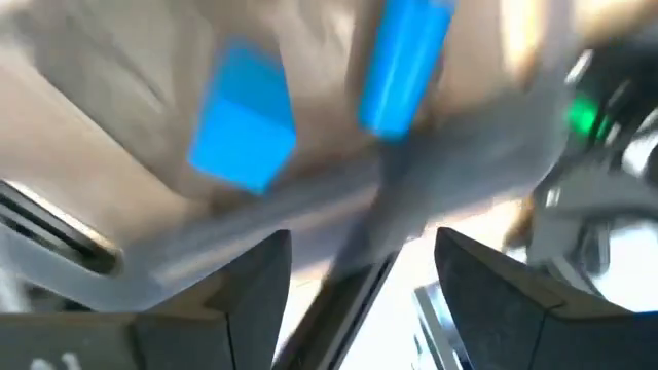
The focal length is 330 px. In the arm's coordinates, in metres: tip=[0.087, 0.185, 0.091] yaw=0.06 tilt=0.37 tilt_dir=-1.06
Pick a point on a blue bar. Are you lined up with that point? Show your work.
Blue bar: pixel (403, 67)
Where the gripper would land: (321, 99)
Gap right in the picture ~ 0.039 m
Gap up in the picture ~ 0.025 m
Picture right, in the arm's axes = (cos(yaw), sin(yaw)) = (cos(0.06), sin(0.06)) = (0.998, 0.060)
Picture up, in the arm's axes = (-sin(yaw), cos(yaw)) = (-0.060, 0.998)
Move = gap right * picture right + gap up * picture up = 0.039 * (0.998, 0.060) + 0.025 * (-0.060, 0.998) = (0.037, 0.027) m
Target = tip + move = (0.087, 0.185) + (0.037, 0.027) = (0.124, 0.212) m
Length of the move = sqrt(0.037**2 + 0.027**2) = 0.046 m
Lined up (within 0.02 m)? 0.046 >= 0.02, so no
